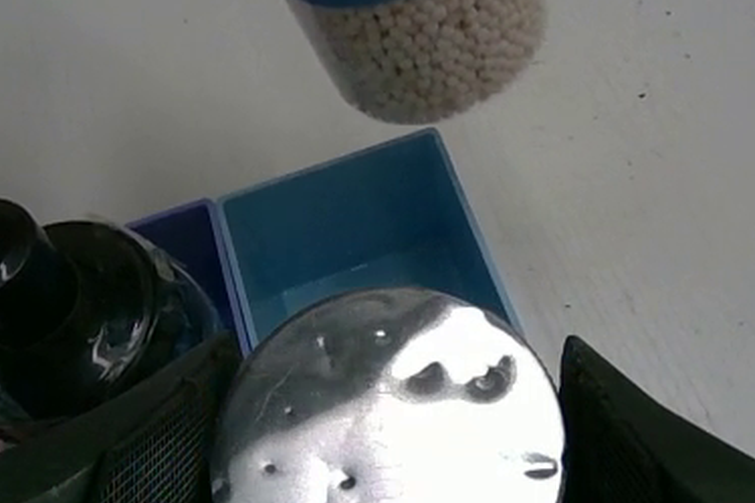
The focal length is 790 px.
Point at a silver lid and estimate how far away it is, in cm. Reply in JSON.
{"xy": [388, 451], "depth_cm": 12.1}
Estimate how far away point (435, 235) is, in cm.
30.5
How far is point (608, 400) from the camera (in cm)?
11.1
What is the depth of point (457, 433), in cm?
12.1
